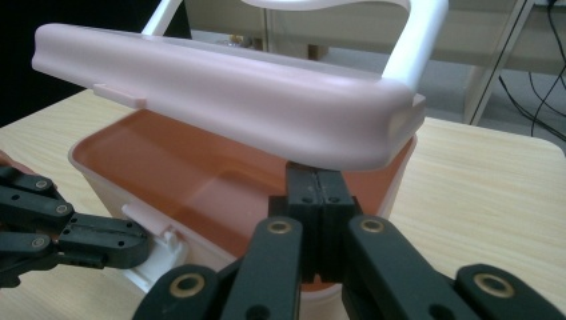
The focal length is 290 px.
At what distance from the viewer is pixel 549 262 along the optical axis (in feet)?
0.85

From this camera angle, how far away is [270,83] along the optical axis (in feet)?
0.30

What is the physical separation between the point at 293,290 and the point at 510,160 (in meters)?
0.43

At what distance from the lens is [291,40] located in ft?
5.34

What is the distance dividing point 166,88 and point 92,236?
0.290 ft

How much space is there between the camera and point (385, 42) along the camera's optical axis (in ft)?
4.65

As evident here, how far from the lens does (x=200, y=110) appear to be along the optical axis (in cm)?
11.3

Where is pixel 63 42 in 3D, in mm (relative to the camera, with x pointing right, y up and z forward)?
(-129, 70, 169)

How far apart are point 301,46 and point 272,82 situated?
168.2cm

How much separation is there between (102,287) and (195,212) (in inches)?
4.21

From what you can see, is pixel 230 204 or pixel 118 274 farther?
pixel 230 204

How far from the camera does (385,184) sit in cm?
25.2

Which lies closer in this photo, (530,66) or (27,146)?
(27,146)

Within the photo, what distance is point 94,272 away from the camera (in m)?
0.27

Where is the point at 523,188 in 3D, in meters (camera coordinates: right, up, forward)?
(0.277, -0.032, 0.328)

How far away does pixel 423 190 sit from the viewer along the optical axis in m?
0.33

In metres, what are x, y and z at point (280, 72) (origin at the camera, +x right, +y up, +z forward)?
(0.000, 0.029, 0.094)

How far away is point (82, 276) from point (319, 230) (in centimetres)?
28.9

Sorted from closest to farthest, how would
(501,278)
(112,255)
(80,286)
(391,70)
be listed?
(501,278) < (391,70) < (112,255) < (80,286)

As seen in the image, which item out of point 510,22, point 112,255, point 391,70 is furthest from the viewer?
point 510,22

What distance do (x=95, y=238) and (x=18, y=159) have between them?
0.38m

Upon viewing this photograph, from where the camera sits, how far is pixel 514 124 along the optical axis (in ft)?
4.79

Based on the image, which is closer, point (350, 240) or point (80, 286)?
point (350, 240)
